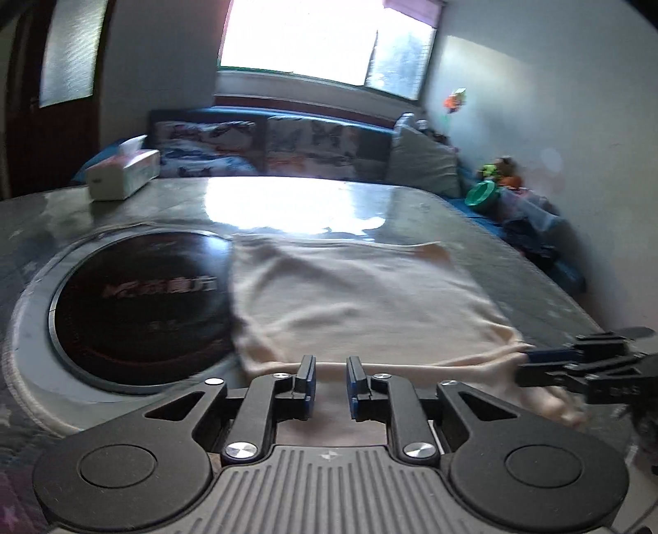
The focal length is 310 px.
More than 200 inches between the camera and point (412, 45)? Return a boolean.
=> false
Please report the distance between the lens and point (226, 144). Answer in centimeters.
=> About 154.9 centimeters.
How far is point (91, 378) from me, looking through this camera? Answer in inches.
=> 6.3 inches, roughly.
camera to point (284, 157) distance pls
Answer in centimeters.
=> Roughly 170.8 centimeters.
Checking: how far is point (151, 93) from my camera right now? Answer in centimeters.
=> Its depth is about 135.1 centimeters.
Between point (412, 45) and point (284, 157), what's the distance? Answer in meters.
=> 2.098 meters or so.
